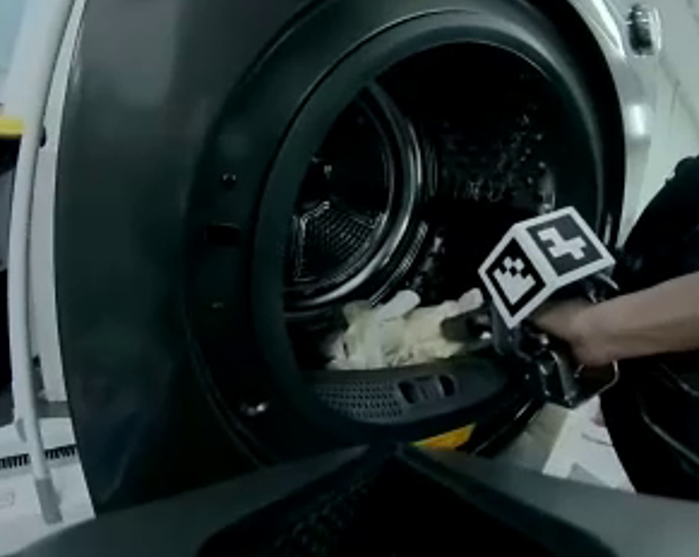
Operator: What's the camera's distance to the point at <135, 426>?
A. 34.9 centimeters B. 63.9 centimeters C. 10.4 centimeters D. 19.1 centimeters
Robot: D.
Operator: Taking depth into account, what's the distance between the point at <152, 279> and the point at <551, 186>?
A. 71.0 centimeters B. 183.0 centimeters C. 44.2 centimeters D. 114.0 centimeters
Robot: C.
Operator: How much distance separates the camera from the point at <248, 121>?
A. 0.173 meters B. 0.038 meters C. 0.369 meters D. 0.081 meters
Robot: A.
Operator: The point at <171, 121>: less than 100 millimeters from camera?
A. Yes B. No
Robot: B.
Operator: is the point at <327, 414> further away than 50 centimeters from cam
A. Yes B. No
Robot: B.
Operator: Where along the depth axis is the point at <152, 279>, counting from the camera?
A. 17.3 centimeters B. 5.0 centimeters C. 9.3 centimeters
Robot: A.
